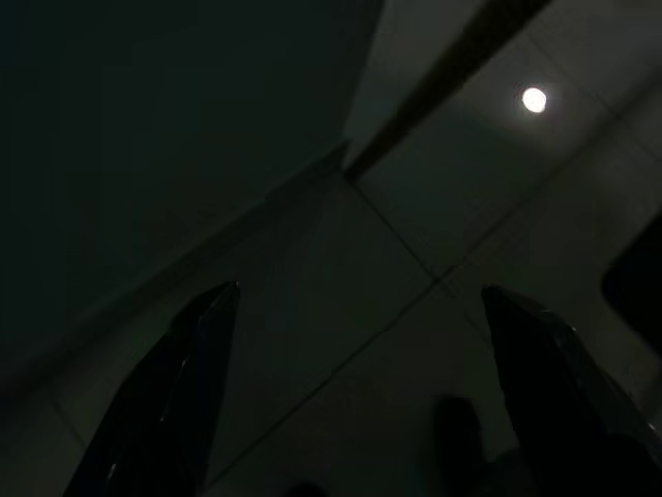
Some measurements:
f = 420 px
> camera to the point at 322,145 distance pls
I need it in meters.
0.629
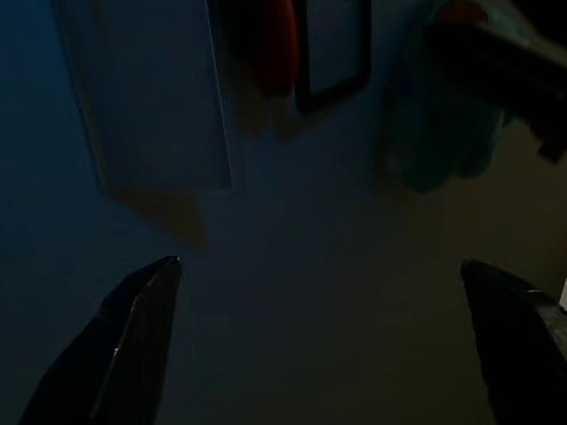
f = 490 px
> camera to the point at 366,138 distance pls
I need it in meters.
0.244
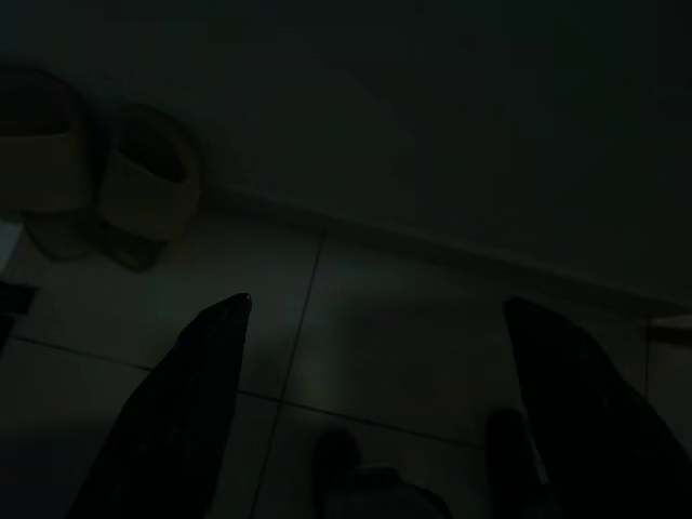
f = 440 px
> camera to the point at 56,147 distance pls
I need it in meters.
0.452
